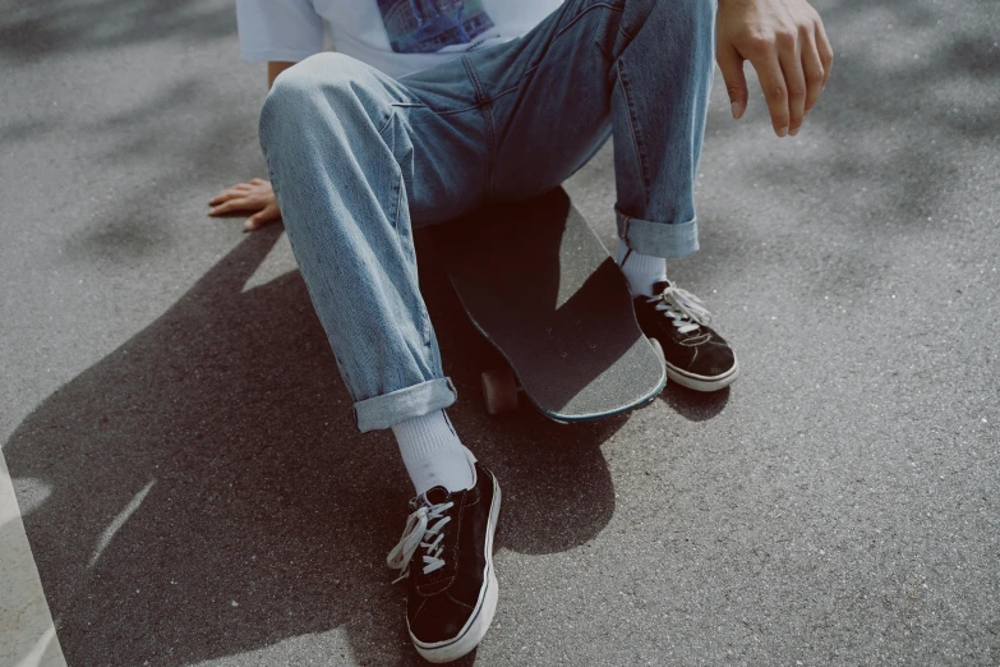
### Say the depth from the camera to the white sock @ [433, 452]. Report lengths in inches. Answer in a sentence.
The white sock @ [433, 452] sits 51.6 in from the camera.

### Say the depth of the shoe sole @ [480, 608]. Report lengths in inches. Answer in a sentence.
The shoe sole @ [480, 608] sits 49.3 in from the camera.

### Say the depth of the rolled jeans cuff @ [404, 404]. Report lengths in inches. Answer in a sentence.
The rolled jeans cuff @ [404, 404] sits 49.1 in from the camera.

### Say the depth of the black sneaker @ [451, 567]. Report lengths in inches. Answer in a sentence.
The black sneaker @ [451, 567] sits 50.4 in from the camera.

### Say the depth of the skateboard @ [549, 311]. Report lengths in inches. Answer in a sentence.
The skateboard @ [549, 311] sits 58.8 in from the camera.

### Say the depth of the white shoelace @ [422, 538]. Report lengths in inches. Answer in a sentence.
The white shoelace @ [422, 538] sits 51.0 in from the camera.

